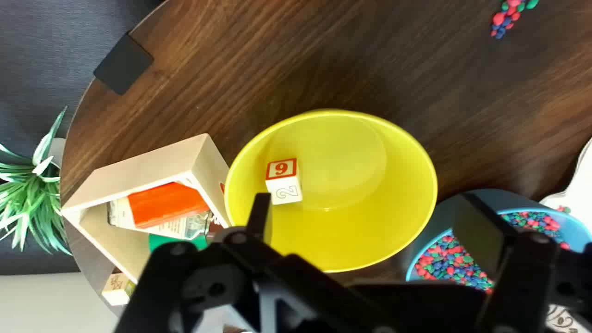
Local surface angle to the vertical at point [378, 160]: 77 degrees
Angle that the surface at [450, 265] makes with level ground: 6 degrees
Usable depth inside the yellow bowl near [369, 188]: 6.3 centimetres
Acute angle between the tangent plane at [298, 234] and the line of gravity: 19 degrees
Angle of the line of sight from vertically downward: 36 degrees
